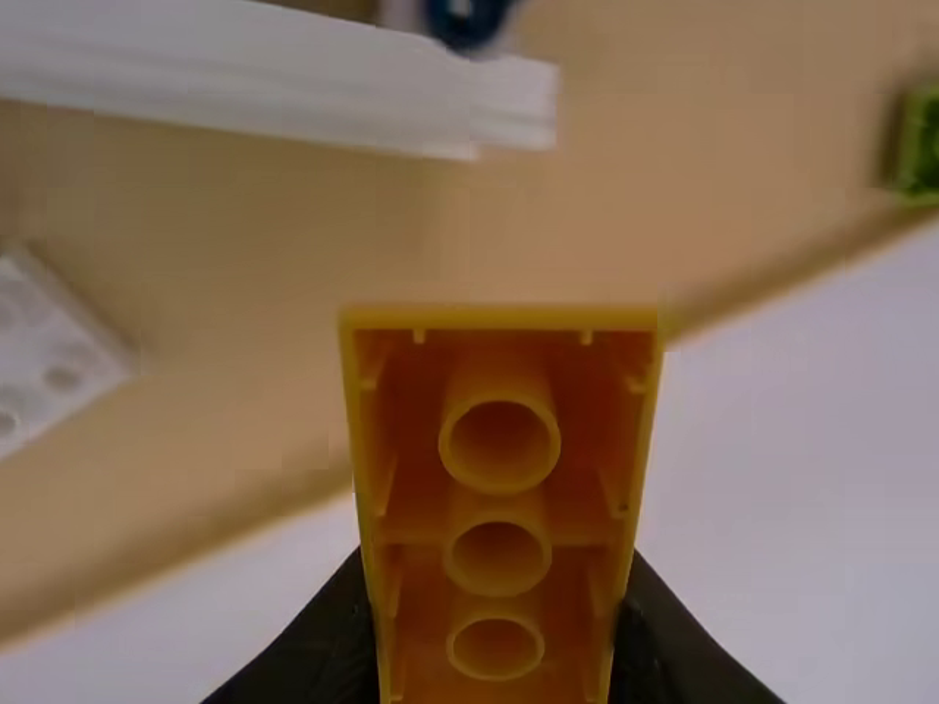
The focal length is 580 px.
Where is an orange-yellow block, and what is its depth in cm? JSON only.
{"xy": [501, 421], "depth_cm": 7.8}
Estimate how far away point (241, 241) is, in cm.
13.2
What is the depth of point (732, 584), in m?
0.249
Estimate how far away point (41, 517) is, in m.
0.142
